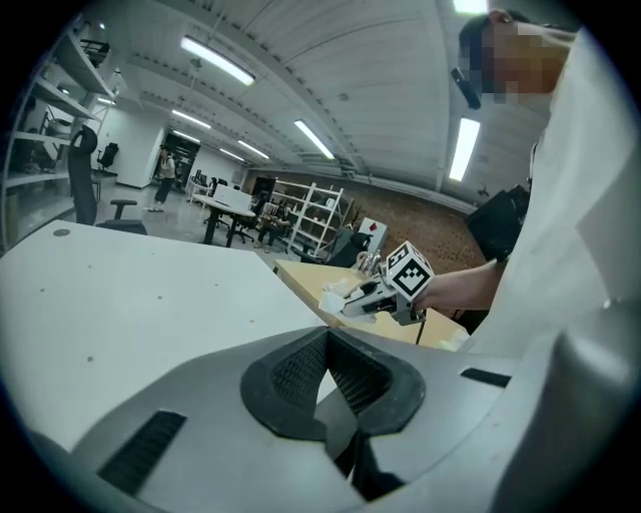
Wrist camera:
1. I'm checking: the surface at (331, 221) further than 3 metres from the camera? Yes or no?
Yes.
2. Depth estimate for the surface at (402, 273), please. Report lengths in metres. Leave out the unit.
0.24
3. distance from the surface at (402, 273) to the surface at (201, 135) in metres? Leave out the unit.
7.23
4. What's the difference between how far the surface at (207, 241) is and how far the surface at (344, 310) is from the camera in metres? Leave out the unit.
1.55
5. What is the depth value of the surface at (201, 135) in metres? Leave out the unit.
3.75
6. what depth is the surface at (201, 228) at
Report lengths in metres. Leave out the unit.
2.63
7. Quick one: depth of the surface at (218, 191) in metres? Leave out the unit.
1.81
